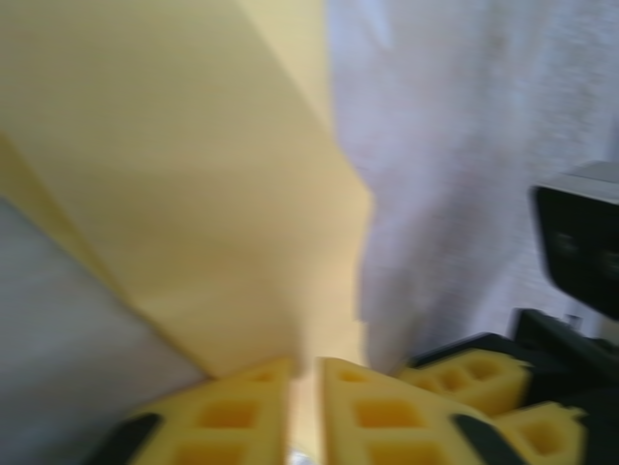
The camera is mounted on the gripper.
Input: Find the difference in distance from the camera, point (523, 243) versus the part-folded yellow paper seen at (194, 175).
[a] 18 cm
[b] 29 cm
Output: a
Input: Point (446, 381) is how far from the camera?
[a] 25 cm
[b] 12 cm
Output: b
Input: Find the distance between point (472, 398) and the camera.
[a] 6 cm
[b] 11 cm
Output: b
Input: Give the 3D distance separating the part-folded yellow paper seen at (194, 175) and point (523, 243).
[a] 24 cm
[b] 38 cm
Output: a
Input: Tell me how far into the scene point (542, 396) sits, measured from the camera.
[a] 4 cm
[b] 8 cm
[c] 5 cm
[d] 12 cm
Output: d
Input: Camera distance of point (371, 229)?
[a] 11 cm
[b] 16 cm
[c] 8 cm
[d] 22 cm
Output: a
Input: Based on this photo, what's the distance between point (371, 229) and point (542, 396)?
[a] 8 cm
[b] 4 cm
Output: a
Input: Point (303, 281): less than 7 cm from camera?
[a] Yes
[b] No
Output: b
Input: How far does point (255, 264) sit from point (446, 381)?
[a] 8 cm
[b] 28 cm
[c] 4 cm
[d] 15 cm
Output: a
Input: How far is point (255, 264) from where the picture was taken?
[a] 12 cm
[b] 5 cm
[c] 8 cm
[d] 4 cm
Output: c
